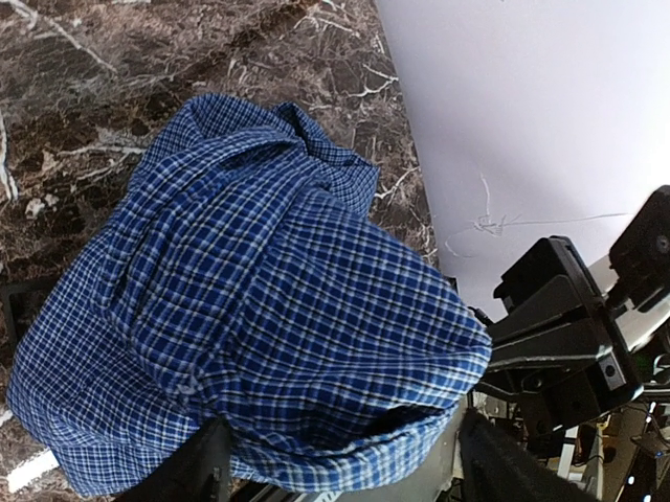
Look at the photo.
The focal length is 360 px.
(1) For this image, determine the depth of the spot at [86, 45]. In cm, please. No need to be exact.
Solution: roughly 22 cm
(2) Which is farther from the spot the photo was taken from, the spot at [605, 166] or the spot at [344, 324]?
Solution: the spot at [605, 166]
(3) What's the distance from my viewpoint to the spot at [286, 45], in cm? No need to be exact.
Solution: roughly 40 cm
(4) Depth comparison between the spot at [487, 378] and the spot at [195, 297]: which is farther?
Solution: the spot at [487, 378]
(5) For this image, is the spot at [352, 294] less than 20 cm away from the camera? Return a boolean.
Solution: true
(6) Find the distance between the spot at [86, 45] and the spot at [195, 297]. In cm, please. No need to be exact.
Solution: roughly 26 cm
